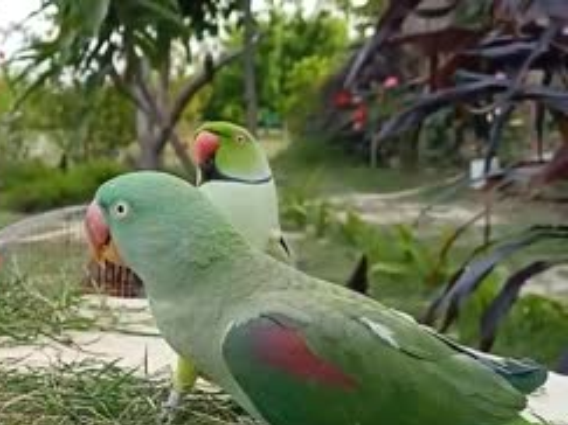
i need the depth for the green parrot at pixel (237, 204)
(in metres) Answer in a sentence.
The camera is 1.33 meters from the green parrot at pixel (237, 204).

